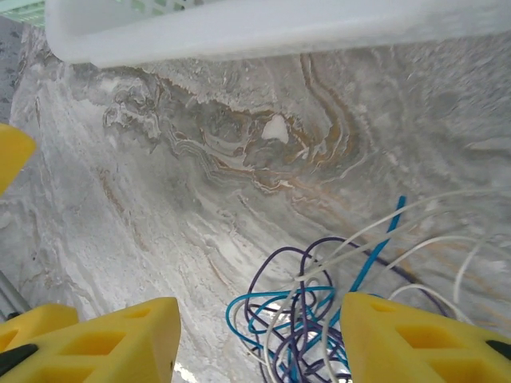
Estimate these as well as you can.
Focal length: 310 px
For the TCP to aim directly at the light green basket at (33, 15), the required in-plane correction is 0.22 m left and 0.10 m up.
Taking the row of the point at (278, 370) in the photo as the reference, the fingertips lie above it.
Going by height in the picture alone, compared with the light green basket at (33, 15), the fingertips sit lower.
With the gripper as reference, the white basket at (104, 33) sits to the left.
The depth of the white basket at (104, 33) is 0.14 m.
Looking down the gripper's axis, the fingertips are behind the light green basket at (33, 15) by 0.28 m.
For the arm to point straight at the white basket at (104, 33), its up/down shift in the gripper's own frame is 0.08 m up.
